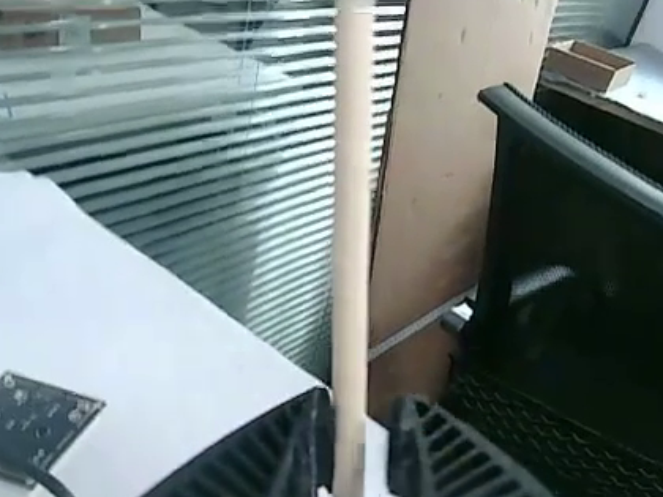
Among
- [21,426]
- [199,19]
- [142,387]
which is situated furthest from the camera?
[199,19]

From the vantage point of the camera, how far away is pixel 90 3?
784mm

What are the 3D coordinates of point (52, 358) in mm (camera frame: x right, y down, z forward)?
(-189, 76, 493)

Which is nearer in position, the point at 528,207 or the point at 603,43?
the point at 528,207

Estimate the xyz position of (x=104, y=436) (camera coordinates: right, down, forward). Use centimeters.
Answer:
(-14.0, 11.7, 44.4)

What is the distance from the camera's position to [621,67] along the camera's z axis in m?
1.525

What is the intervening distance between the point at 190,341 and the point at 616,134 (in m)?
1.187

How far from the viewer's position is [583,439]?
68.3 cm

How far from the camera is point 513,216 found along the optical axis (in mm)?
665

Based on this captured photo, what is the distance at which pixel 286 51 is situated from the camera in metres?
1.005

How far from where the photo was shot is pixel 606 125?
1458 mm

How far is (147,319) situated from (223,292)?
1.861ft

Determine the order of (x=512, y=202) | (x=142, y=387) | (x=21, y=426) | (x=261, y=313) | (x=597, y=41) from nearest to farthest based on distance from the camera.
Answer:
(x=21, y=426), (x=142, y=387), (x=512, y=202), (x=261, y=313), (x=597, y=41)

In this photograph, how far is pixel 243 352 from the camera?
53.2cm

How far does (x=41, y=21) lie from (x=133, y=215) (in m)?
0.262

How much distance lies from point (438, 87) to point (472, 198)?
0.923ft

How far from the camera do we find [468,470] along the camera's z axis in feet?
0.338

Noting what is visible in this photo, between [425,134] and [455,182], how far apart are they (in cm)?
15.0

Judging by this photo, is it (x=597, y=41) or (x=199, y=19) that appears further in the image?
(x=597, y=41)

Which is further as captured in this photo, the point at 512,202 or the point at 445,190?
the point at 445,190

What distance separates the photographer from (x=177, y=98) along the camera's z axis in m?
0.910

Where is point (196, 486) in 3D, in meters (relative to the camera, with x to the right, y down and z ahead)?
(-0.019, 0.034, 0.100)

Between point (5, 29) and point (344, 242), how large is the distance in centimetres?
71.9
